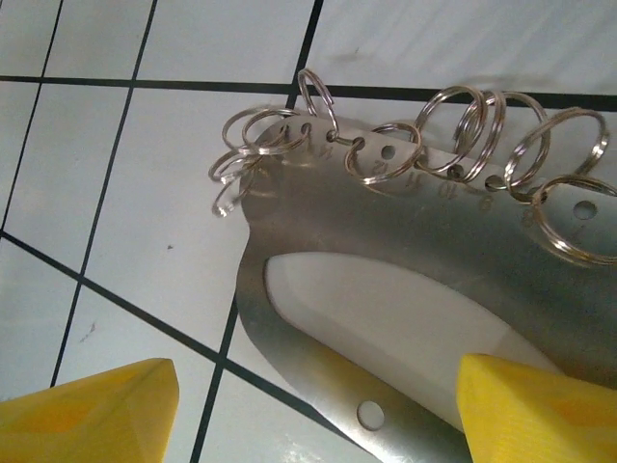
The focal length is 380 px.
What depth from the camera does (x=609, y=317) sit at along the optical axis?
0.08 metres

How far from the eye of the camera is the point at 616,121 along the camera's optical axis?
87 millimetres

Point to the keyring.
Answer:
[411, 149]

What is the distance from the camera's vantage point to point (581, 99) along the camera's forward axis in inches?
3.57

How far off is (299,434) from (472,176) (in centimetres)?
9.1

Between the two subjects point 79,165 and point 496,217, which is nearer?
point 496,217

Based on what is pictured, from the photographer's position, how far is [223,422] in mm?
132

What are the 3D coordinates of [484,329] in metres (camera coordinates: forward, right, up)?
(0.095, 0.044, -0.023)

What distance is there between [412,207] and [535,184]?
0.03m

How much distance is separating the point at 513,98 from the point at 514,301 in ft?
0.17

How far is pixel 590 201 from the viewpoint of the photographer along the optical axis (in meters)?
0.09

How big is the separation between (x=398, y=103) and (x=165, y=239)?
107 millimetres

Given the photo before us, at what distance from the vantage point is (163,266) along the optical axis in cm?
15.8

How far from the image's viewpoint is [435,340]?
0.328 ft

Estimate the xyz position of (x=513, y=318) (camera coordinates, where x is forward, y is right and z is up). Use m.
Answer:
(0.091, 0.050, -0.020)

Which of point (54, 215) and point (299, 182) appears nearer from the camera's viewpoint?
point (299, 182)

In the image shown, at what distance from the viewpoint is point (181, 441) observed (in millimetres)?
141

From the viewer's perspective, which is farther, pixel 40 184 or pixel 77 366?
pixel 40 184
